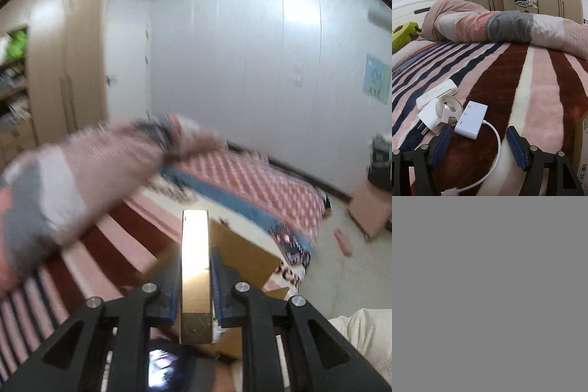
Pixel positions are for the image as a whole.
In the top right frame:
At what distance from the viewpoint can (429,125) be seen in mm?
117

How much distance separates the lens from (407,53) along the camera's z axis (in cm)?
38.3

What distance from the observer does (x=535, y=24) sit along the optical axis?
0.939 feet

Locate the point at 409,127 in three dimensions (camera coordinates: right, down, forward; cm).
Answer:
(-14.0, 5.1, 13.4)

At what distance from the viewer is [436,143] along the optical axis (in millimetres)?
74

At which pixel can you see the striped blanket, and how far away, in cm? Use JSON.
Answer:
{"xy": [537, 91], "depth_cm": 16.0}

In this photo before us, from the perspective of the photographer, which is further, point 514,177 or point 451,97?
point 451,97

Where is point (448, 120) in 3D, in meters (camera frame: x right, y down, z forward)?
(-0.053, 0.029, 0.123)

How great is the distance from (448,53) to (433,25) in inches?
13.77

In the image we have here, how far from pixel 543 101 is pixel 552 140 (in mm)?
63

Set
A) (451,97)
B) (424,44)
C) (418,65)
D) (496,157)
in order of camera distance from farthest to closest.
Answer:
1. (424,44)
2. (418,65)
3. (451,97)
4. (496,157)

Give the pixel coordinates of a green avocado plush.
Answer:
(398, 37)

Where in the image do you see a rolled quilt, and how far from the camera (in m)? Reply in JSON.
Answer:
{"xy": [503, 27], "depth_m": 0.336}

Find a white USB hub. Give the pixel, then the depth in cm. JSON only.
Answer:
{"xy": [471, 119], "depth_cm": 11.9}

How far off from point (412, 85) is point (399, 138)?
0.543 feet

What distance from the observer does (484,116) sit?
12.8cm

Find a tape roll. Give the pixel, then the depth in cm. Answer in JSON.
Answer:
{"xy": [448, 107], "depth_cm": 13.6}

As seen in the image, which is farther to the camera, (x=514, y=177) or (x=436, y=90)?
(x=436, y=90)

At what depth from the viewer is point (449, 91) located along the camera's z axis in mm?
168

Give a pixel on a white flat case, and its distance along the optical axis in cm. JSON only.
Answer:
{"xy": [436, 94], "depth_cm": 16.2}

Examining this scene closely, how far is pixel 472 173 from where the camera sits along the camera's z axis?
8.6cm

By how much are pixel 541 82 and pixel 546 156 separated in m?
0.142

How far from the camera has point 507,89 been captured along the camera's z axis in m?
0.170
